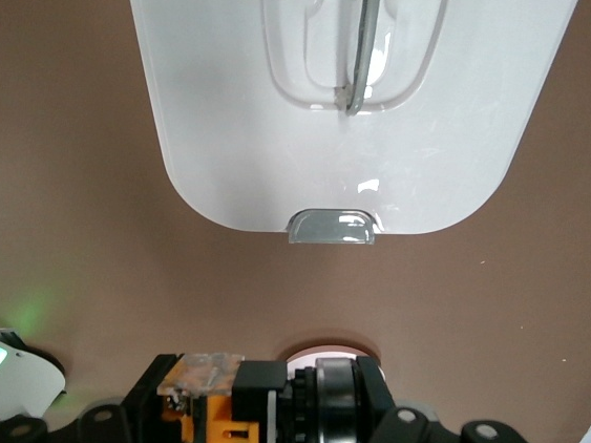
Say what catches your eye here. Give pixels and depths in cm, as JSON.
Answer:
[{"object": "orange switch", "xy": [217, 429], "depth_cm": 11.7}, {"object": "white box", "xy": [255, 133], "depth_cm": 25.8}]

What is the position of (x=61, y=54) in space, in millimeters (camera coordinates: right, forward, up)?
(-216, 374, 154)

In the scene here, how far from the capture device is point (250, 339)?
2.033ft

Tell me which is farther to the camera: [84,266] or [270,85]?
[84,266]

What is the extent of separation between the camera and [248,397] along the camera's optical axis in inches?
4.66

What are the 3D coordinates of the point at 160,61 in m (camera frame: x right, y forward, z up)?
(-0.077, 0.232, 0.091)

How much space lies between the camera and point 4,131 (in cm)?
41.8

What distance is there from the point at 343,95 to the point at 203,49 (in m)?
0.085

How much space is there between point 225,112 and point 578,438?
38.50 inches

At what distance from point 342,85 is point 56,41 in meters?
0.288

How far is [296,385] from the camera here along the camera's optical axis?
13.0cm

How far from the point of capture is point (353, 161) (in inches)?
10.63

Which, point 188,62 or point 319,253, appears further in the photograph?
point 319,253

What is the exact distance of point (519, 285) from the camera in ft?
1.814

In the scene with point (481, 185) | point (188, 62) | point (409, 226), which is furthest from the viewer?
point (409, 226)

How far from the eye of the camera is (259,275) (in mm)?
540

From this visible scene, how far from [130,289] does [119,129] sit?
0.238 m

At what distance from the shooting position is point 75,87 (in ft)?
1.286
